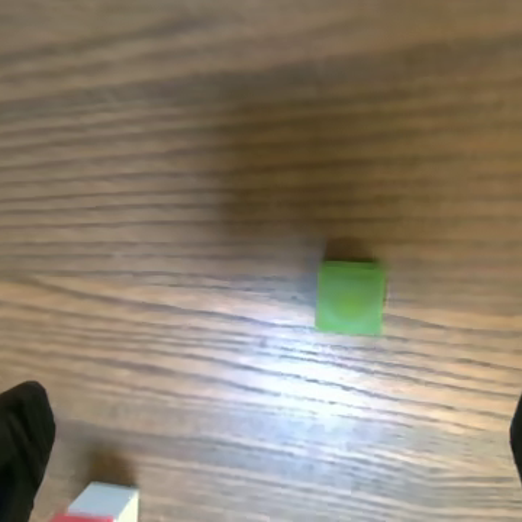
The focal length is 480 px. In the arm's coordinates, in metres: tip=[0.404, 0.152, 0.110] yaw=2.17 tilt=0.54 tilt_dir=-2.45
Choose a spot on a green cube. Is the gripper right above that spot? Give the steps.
Green cube: pixel (350, 282)
Where the gripper would land: (315, 319)
Offset right in the image: about 0.014 m
Offset up in the image: about 0.016 m
Image right, in the arm's axes = (cos(yaw), sin(yaw)) = (cos(2.17), sin(2.17)) = (-0.564, 0.826)
Image up, in the arm's axes = (-sin(yaw), cos(yaw)) = (-0.826, -0.564)
Move = offset right * image right + offset up * image up = 0.014 * (-0.564, 0.826) + 0.016 * (-0.826, -0.564) = (-0.021, 0.003) m
Target = tip + move = (0.404, 0.152) + (-0.021, 0.003) = (0.383, 0.155) m
Length of the move = sqrt((-0.021)^2 + 0.003^2) = 0.021 m
Lined up (within 0.02 m)? 0.021 >= 0.02, so no
